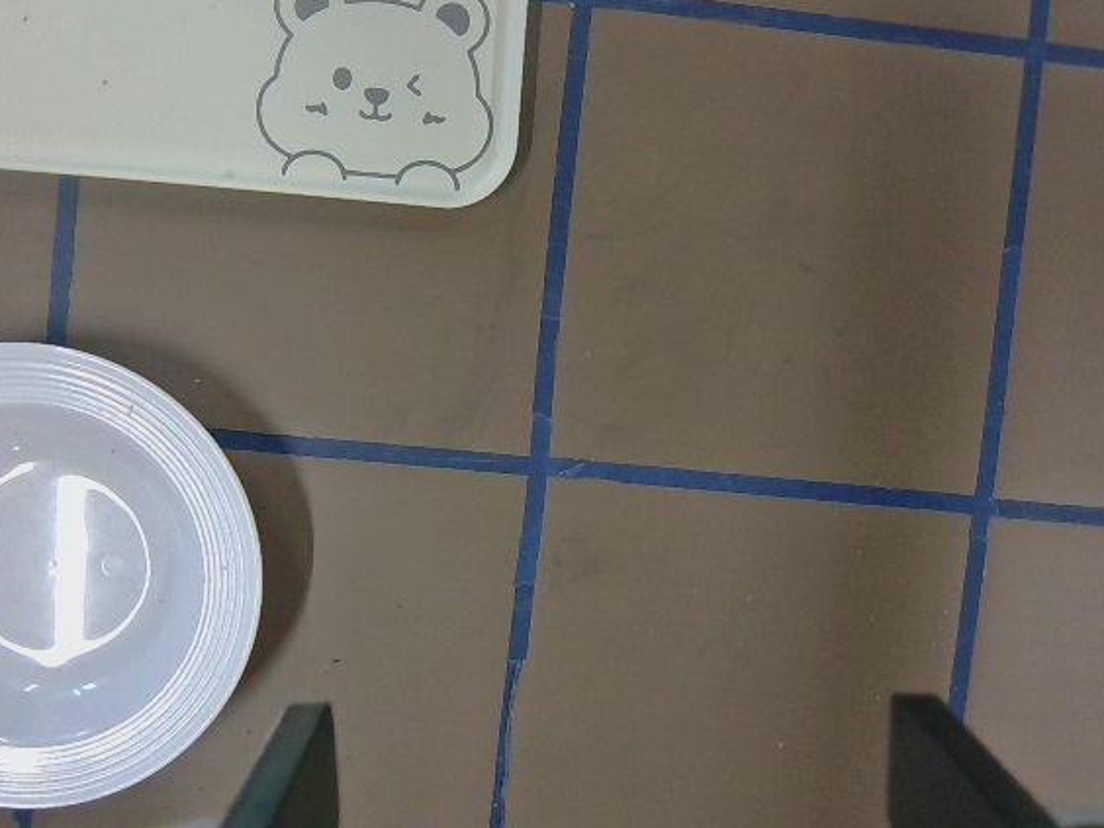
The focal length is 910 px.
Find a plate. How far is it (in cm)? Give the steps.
Position in the image: (85, 576)
Edge pixels: (85, 355), (85, 799)
Apparent size = 799 - 355 = 444 px
Physical size ~ 21.8 cm
Distance = focal length * physical size / apparent size = 910 * 21.8 / 444 = 44.7 cm
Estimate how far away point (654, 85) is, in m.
0.461
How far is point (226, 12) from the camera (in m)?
0.445
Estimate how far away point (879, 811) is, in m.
0.492
